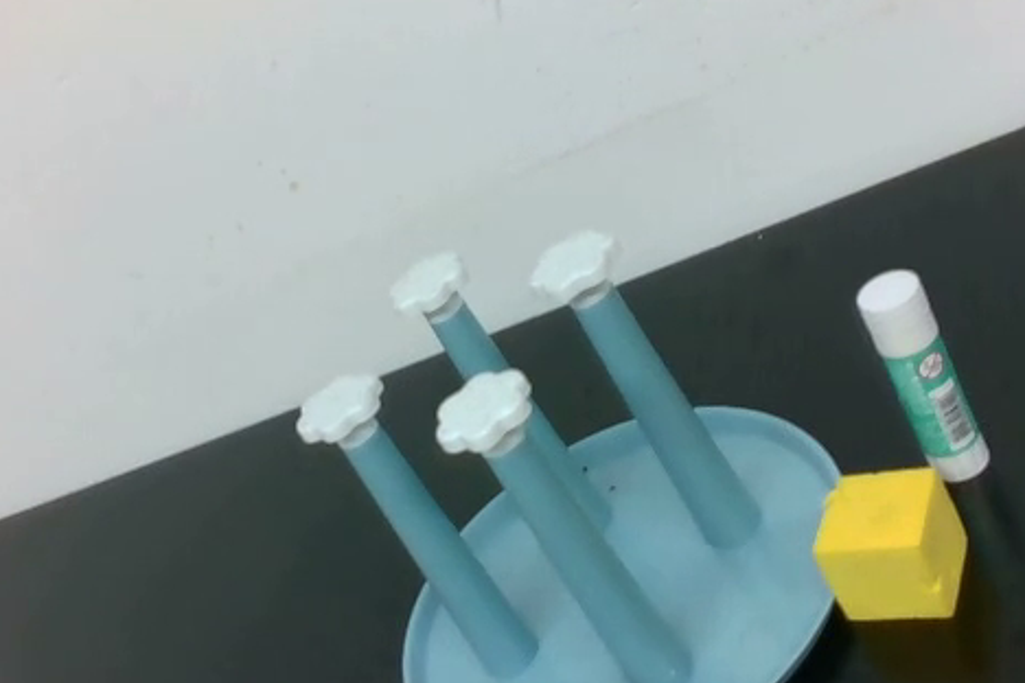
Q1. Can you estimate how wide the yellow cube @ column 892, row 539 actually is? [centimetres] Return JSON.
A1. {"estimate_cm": 5}

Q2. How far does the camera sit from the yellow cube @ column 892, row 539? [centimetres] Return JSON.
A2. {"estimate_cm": 37}

